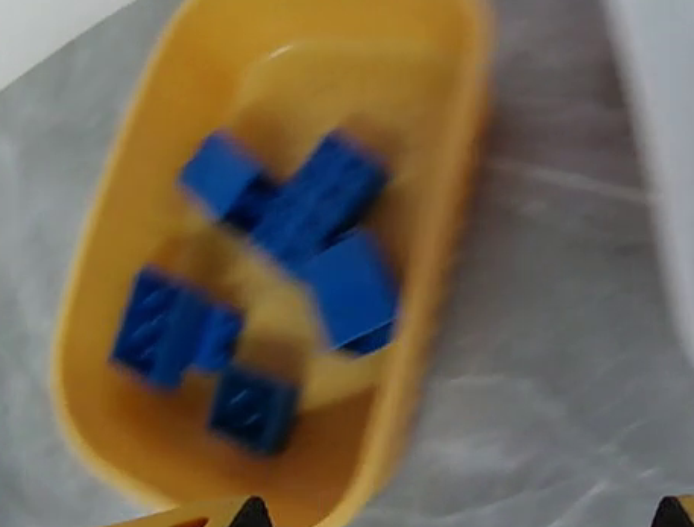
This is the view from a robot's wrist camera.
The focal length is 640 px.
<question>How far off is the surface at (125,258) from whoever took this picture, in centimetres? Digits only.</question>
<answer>29.5</answer>
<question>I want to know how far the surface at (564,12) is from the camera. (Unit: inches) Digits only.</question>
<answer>11.2</answer>
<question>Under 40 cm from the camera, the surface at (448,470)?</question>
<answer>yes</answer>
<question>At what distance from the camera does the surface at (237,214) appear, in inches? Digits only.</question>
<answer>11.7</answer>
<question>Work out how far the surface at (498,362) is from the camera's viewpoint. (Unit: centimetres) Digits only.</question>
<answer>25.6</answer>
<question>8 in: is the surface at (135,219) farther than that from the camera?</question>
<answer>yes</answer>
